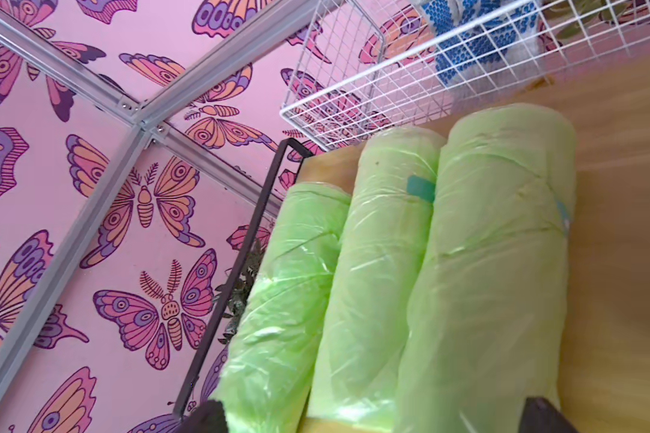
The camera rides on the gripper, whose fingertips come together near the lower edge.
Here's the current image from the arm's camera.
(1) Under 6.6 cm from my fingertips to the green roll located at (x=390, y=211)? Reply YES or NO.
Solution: NO
